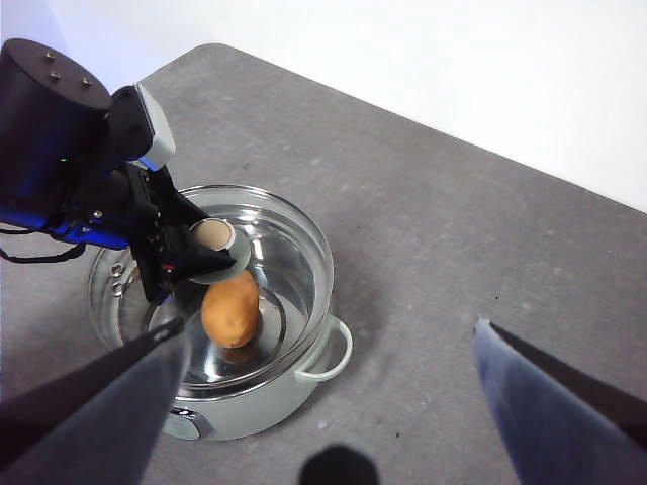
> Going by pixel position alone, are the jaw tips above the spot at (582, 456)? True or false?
true
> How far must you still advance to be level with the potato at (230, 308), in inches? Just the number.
12.7
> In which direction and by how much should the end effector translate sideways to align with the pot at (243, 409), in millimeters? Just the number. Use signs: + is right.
-83
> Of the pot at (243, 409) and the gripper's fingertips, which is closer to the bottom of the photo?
the pot at (243, 409)
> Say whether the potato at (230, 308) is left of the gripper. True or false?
true
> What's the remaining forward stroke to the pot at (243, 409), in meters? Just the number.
0.230
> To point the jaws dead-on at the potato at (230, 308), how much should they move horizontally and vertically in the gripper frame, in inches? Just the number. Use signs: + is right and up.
[-4.3, -7.0]
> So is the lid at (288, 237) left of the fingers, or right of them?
left
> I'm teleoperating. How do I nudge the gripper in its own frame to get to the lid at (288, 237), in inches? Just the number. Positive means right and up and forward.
[-1.9, -4.5, 14.9]
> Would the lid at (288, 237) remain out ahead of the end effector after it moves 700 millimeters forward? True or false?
false
